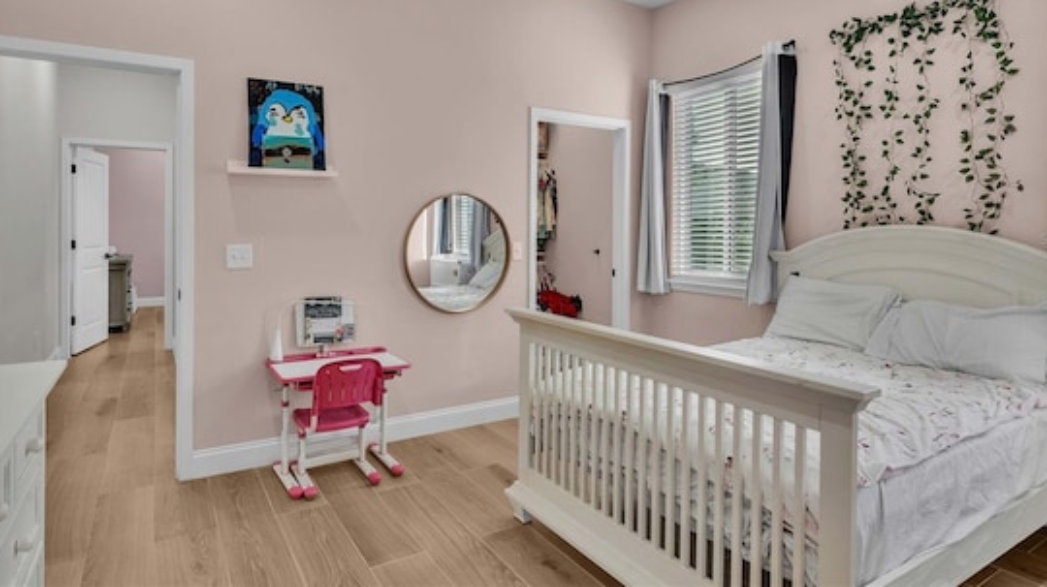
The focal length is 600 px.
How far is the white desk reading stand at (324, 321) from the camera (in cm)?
325.2
